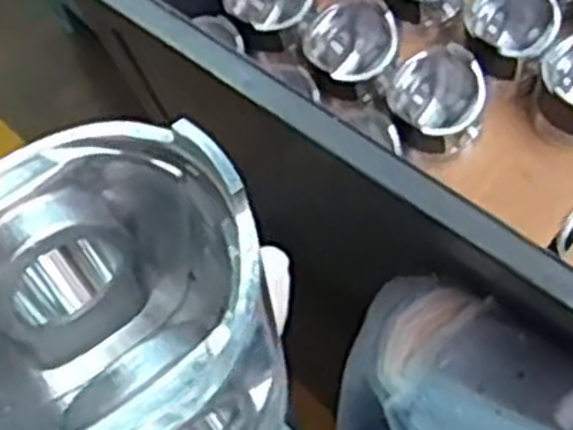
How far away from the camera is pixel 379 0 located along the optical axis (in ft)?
2.75

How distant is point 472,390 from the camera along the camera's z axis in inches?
25.33

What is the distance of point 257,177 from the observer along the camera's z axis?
1.07 metres

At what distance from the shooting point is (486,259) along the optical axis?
56.3 centimetres

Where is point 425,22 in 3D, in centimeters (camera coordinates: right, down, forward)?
(13.0, -18.1, 89.3)

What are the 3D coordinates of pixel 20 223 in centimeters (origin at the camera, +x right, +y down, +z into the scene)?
(-6.4, 0.2, 24.7)

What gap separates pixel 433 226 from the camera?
57.4 centimetres

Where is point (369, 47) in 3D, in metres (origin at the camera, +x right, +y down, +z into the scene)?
(0.077, -0.154, 0.881)

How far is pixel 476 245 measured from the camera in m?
0.56

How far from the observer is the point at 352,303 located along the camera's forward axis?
3.614ft

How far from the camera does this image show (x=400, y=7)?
85.4cm

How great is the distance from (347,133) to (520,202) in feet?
1.05

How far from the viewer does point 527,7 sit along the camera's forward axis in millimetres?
862
